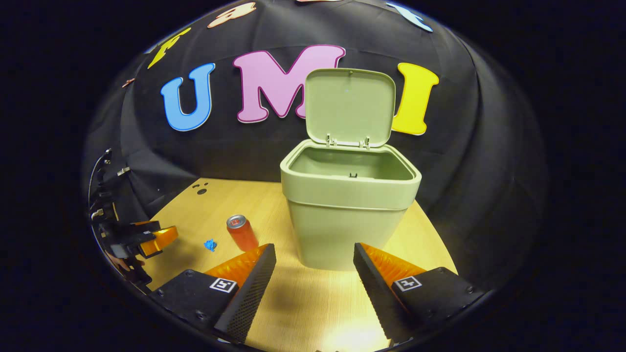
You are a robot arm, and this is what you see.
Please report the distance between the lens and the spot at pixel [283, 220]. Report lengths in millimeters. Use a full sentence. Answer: Measured from the camera, the spot at pixel [283, 220] is 484 millimeters away.
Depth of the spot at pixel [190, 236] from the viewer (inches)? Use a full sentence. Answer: The range from the camera to the spot at pixel [190, 236] is 15.0 inches.
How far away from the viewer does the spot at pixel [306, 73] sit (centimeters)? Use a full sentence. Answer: From the lens, the spot at pixel [306, 73] is about 35.1 centimeters away.
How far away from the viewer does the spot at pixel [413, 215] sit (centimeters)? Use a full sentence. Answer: Relative to the camera, the spot at pixel [413, 215] sits at a depth of 44.3 centimeters.
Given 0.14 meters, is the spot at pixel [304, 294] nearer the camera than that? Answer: No.
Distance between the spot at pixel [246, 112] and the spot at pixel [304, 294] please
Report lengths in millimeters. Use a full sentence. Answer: The segment joining the spot at pixel [246, 112] and the spot at pixel [304, 294] has a length of 595 millimeters.
